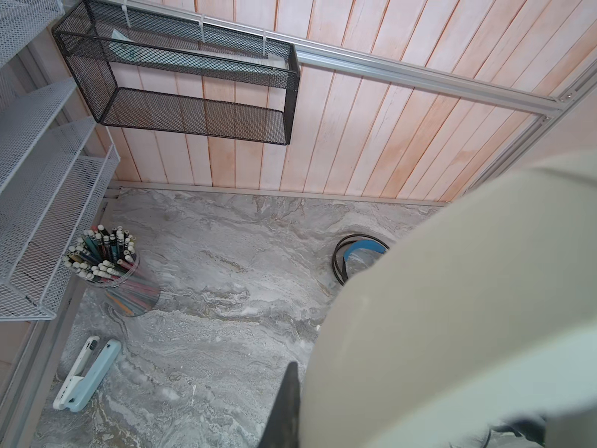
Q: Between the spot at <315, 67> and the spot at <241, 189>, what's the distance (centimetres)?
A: around 36.6 cm
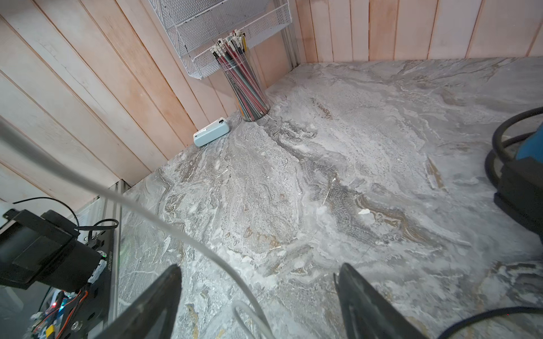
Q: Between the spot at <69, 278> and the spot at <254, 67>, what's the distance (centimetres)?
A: around 51.2 cm
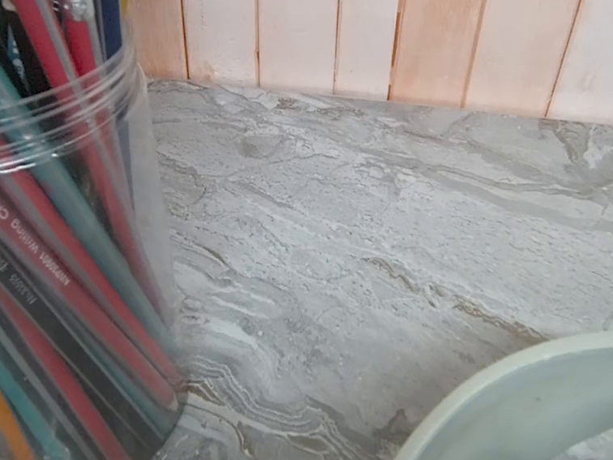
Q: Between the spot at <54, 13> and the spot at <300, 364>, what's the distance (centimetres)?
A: around 17.7 cm
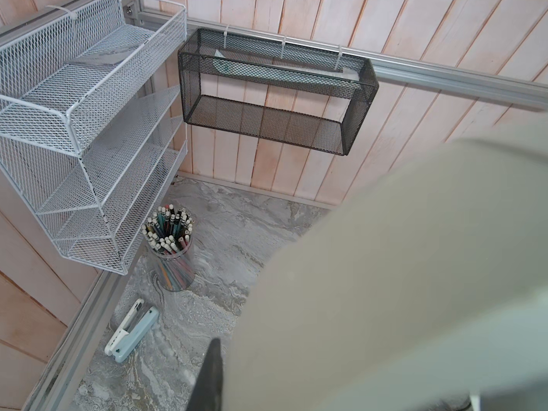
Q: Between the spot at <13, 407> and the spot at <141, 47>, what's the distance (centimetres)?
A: around 59.0 cm
